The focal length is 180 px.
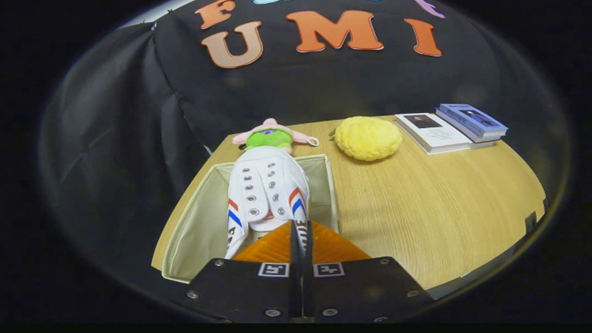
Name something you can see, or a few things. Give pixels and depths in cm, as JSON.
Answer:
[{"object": "open storage box", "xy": [197, 226], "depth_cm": 23.7}, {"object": "plush toy", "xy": [272, 135], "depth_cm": 48.6}, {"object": "yellow cushion-like ball", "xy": [368, 138], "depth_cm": 38.3}, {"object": "wooden worktop", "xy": [431, 198], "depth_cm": 30.3}]

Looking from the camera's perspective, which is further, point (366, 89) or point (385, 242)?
point (366, 89)

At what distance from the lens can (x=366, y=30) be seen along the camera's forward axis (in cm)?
46.8

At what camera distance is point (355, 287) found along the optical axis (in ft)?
0.18

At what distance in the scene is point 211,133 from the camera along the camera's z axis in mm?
933

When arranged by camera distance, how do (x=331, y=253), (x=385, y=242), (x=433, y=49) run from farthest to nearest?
(x=433, y=49)
(x=385, y=242)
(x=331, y=253)

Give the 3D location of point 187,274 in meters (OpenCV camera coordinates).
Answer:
(-0.157, 0.179, 0.179)

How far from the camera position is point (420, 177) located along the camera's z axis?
1.169 feet

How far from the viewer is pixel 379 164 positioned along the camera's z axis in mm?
429

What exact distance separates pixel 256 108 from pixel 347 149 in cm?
54.7

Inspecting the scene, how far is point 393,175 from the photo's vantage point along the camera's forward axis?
0.39m

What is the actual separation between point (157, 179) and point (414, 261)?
1.14 m

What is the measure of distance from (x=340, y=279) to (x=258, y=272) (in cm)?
3.7

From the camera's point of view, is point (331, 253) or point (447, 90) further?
point (447, 90)

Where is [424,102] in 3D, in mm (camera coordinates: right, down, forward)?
(602, -343, 647)

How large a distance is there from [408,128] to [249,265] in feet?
2.05

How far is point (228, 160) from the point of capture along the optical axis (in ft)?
2.02

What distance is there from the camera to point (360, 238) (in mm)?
287
